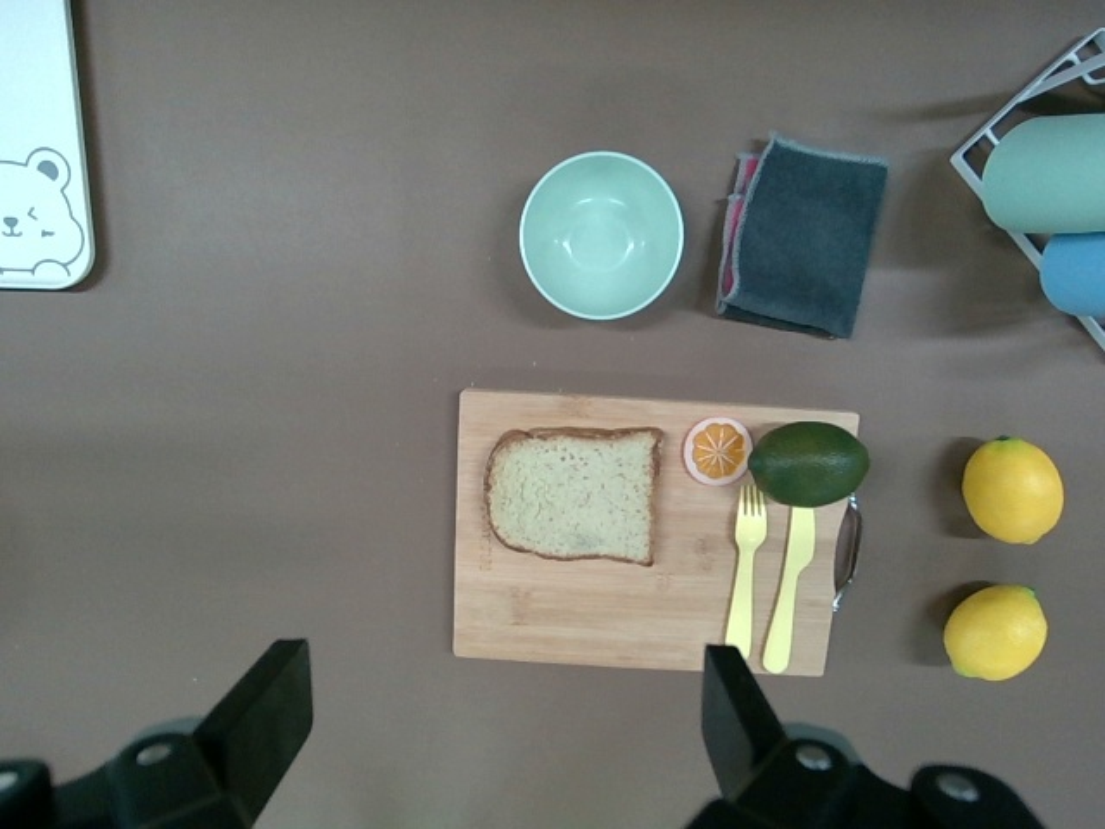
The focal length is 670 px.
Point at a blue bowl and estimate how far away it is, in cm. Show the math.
Position in the image: (599, 234)
Edge pixels: (601, 152), (601, 318)
Size in the image = 318 - 152 = 166 px
True size ~ 12.0 cm
Depth = focal length * true size / size in the image = 670 * 12.0 / 166 = 48.4 cm
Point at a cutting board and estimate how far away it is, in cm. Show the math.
Position in the image: (527, 608)
Edge pixels: (645, 666), (660, 401)
Size in the image = sqrt((660 - 645)**2 + (666 - 401)**2) = 265 px
True size ~ 23.8 cm
Depth = focal length * true size / size in the image = 670 * 23.8 / 265 = 60.2 cm
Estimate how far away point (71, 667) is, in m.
0.61
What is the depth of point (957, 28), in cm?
51.1
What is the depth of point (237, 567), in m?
0.60
